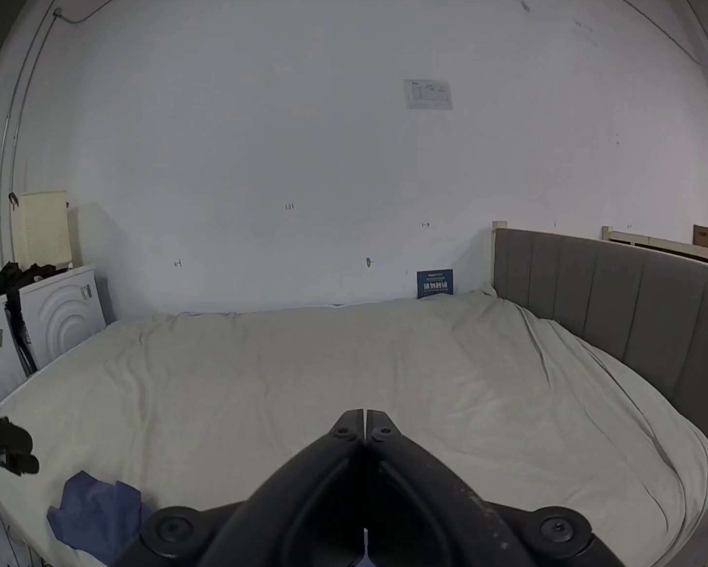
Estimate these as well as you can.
<question>Compare the depth of point (278,60) and point (141,283). Which is farther?</question>
<answer>point (141,283)</answer>
<question>How far is point (575,141) from point (577,104)?</question>
<answer>259 millimeters</answer>
<question>How far does point (489,241) sit from point (550,397)?</question>
<answer>938 millimeters</answer>
